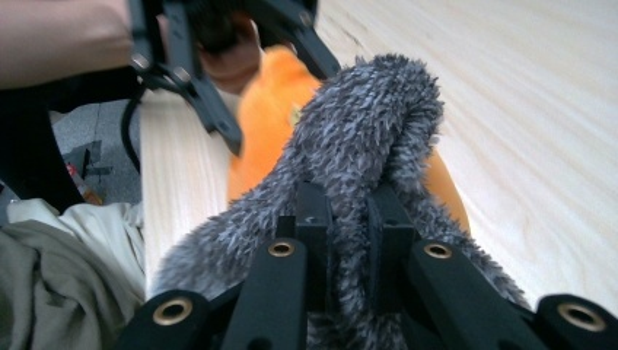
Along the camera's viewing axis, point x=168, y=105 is 33.9 centimetres out.
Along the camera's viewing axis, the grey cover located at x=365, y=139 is 8.3 centimetres out.
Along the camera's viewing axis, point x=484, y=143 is 25.9 centimetres out.
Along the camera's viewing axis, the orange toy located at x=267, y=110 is 12.1 centimetres out.
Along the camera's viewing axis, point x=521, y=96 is 29.1 centimetres out.
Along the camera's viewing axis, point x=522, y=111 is 27.9 centimetres out.
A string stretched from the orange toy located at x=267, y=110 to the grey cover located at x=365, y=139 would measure 5.1 centimetres.
